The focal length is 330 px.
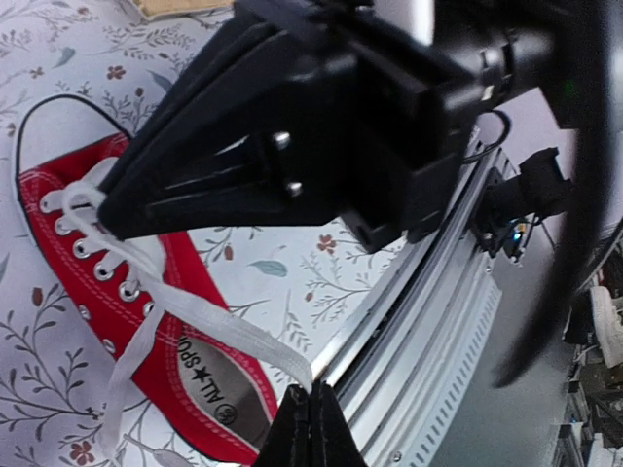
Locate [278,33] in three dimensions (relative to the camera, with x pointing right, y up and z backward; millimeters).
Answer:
(-8, 52, -77)

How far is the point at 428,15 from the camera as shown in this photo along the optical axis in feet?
0.228

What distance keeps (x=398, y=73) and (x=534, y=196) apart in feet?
1.384

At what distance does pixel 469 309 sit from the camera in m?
0.356

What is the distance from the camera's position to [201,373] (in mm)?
172

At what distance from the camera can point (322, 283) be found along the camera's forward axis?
0.852ft

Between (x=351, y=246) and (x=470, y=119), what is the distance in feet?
0.741

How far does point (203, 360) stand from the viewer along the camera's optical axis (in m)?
0.175

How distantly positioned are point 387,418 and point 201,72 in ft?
0.927

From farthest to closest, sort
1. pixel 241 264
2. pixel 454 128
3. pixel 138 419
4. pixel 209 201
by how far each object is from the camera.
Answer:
1. pixel 241 264
2. pixel 138 419
3. pixel 209 201
4. pixel 454 128

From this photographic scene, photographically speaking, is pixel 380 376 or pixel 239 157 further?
pixel 380 376

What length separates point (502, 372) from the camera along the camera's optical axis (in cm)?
36.4

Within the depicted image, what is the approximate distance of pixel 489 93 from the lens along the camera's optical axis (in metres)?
0.103

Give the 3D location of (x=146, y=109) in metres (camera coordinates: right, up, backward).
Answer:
(-0.125, 0.092, -0.224)

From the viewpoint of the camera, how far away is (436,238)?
36.7 centimetres

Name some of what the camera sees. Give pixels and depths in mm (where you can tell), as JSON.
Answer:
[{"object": "red shoe", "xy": [200, 282], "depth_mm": 165}, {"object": "bench", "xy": [292, 261], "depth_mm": 252}, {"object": "white lace", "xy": [230, 339]}]

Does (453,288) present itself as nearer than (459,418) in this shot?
No

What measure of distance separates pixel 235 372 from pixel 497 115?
652mm
